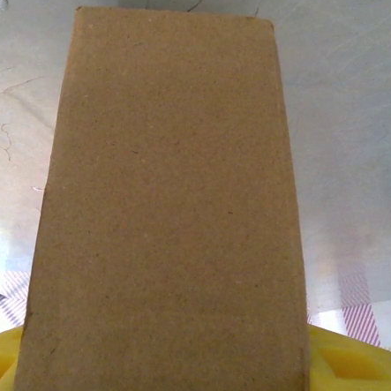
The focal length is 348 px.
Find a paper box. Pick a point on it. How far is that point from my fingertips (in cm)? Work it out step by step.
Where the fingertips would meet: at (160, 332), depth ≈ 9.3 cm
Paper box: at (162, 209), depth ≈ 7.0 cm
Forward = object depth - fingertip depth = 7.0 - 9.3 = -2.3 cm
Right of the fingertips ≈ 0.0 cm
Down from the fingertips ≈ -3.4 cm
Straight-line distance = √(forward² + right² + down²) = √((-2.3)² + 0.0² + (-3.4)²) = 4.1 cm
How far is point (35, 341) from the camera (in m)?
0.061
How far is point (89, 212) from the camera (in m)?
0.069
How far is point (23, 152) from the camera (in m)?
0.185
